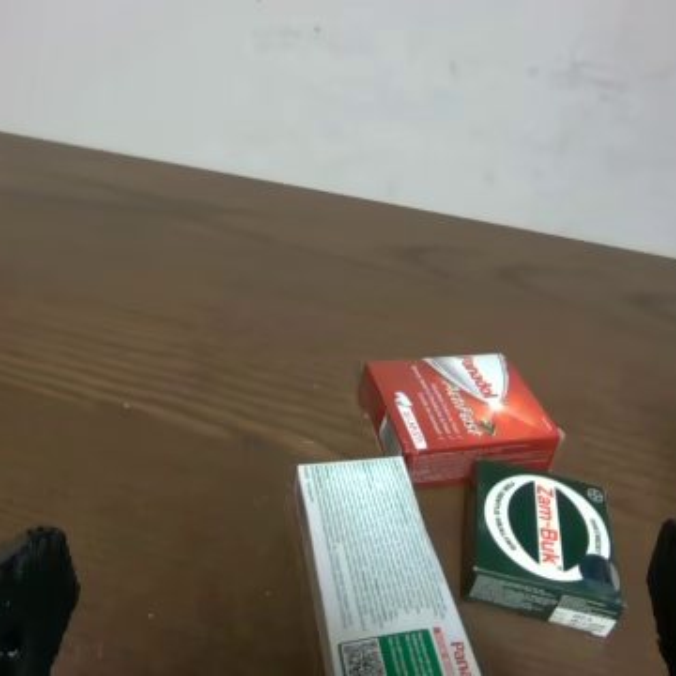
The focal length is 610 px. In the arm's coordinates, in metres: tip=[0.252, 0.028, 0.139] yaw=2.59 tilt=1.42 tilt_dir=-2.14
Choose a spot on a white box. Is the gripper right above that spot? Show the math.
White box: at (382, 562)
Spot straight below the gripper: below the image
Offset right in the image ≈ 0.031 m
Offset up in the image ≈ 0.089 m
Image right, in the arm's axes = (cos(yaw), sin(yaw)) = (cos(2.59), sin(2.59)) = (-0.852, 0.524)
Image up, in the arm's axes = (-sin(yaw), cos(yaw)) = (-0.524, -0.852)
Move = offset right × image right + offset up × image up = 0.031 × (-0.852, 0.524) + 0.089 × (-0.524, -0.852) = (-0.073, -0.060) m
New position = tip + move = (0.252, 0.028) + (-0.073, -0.060) = (0.179, -0.032) m
Distance to move = √((-0.073)² + (-0.060)²) = 0.094 m
Lined up (within 0.02 m)? 0.094 ≥ 0.02, so no
